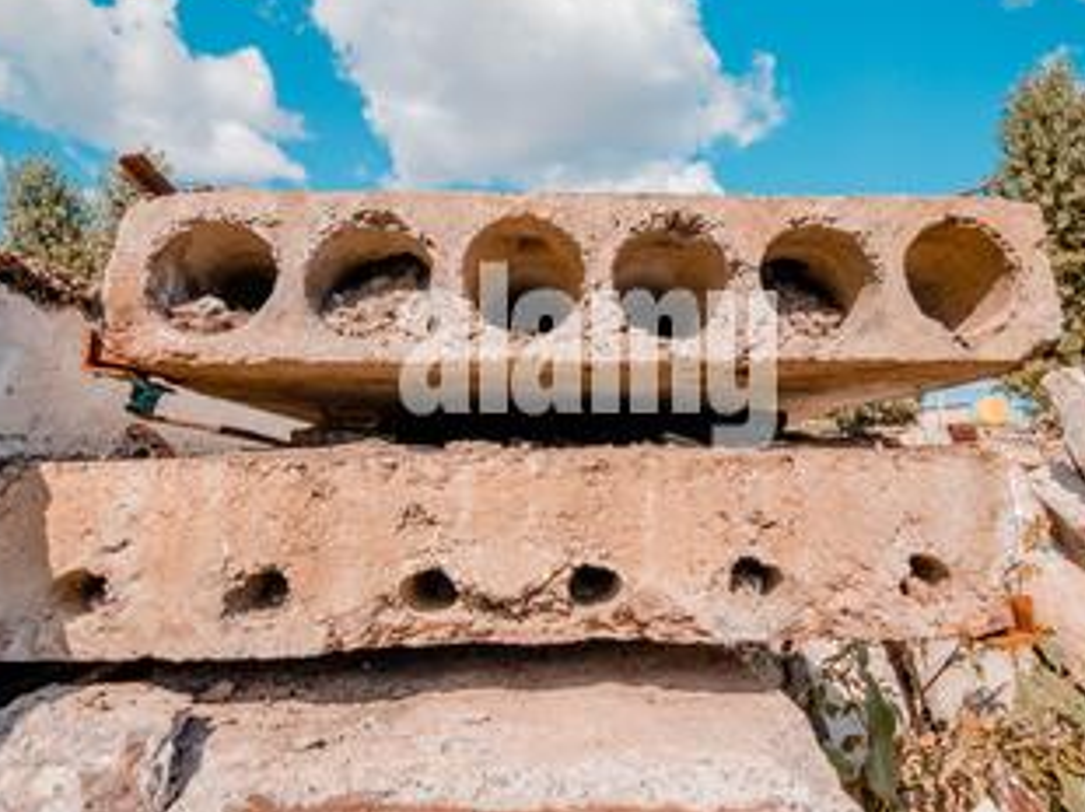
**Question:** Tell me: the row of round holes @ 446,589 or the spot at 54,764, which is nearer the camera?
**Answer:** spot at 54,764

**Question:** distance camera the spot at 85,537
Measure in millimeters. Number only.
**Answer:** 1099

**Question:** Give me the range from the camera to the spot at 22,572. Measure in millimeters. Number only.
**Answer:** 1105

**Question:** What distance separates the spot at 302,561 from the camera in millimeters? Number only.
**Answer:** 1078

